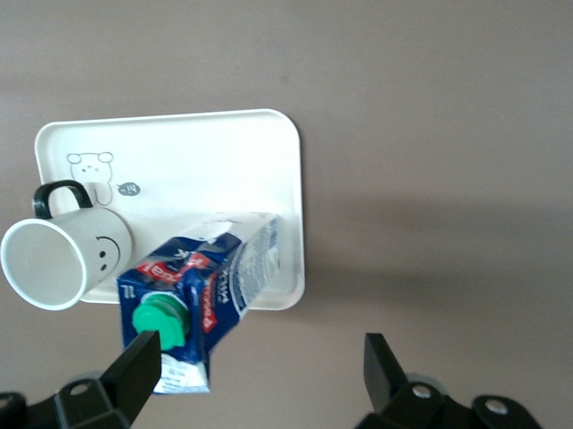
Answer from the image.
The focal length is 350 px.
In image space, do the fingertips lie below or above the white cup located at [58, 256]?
below
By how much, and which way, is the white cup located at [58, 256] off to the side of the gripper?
left 25.5 centimeters
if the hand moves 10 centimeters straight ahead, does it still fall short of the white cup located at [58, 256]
yes
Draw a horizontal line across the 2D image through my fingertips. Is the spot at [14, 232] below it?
no
